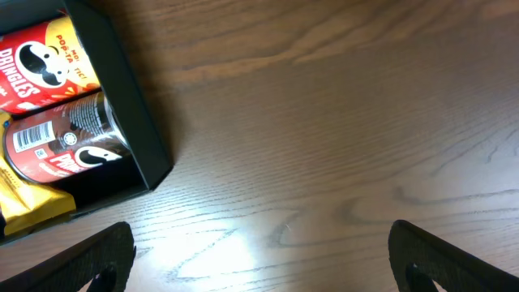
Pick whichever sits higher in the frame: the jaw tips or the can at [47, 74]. the can at [47, 74]
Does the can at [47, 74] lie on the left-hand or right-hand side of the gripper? left
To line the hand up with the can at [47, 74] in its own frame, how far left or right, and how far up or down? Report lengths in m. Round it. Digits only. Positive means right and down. [-0.18, -0.03]
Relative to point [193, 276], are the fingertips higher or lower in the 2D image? higher
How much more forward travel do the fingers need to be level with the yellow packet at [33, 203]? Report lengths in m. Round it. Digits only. 0.13
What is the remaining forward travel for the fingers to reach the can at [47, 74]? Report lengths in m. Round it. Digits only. 0.15
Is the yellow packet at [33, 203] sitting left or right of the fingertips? left
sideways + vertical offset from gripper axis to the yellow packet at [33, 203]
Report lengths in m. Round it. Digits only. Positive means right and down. [-0.22, 0.08]
